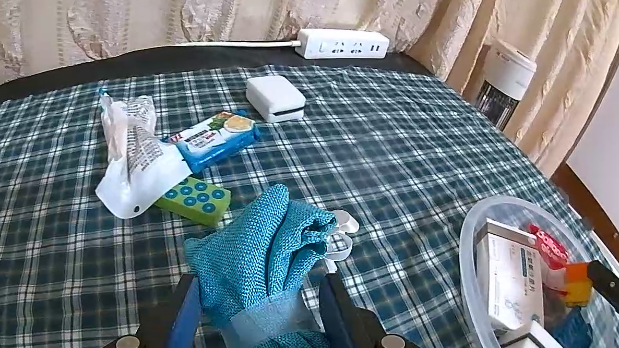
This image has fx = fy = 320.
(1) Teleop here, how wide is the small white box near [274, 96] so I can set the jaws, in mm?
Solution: 60mm.
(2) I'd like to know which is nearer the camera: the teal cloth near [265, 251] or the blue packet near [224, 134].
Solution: The teal cloth.
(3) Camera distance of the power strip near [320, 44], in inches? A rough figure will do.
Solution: 19in.
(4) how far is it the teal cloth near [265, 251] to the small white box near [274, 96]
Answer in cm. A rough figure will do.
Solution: 25cm.
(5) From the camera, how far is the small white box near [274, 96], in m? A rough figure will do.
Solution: 0.33m.
